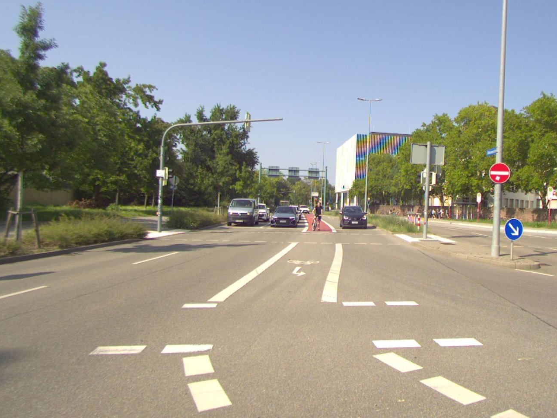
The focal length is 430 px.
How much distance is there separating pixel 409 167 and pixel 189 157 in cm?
3648

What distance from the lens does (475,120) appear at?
6594cm

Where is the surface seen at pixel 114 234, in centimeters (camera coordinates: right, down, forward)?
(-607, 91, 1669)

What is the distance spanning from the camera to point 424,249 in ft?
48.7

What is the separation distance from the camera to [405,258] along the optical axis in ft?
40.0

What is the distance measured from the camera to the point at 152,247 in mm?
15016

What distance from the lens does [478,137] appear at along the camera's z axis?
63776 millimetres

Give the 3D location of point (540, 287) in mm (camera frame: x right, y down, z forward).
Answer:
(4956, 1423, 7686)

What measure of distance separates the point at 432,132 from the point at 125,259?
69.7 m

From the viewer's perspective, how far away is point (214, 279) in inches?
338

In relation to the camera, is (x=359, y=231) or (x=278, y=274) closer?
(x=278, y=274)

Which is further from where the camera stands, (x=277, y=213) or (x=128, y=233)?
(x=277, y=213)

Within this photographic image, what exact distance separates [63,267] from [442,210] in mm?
68079

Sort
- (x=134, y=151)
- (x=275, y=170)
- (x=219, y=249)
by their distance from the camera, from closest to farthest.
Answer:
(x=219, y=249)
(x=134, y=151)
(x=275, y=170)

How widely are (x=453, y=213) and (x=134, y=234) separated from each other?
64900 millimetres

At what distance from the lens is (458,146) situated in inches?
2462

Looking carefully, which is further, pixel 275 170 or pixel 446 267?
pixel 275 170

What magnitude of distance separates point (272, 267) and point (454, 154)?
197ft

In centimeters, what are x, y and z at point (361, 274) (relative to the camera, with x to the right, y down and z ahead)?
(183, 139, 932)

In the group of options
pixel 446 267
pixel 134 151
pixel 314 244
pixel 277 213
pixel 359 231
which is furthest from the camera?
pixel 134 151

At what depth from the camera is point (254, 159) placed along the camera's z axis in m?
79.6

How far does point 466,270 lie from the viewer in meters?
9.77

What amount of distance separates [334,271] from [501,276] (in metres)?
3.63
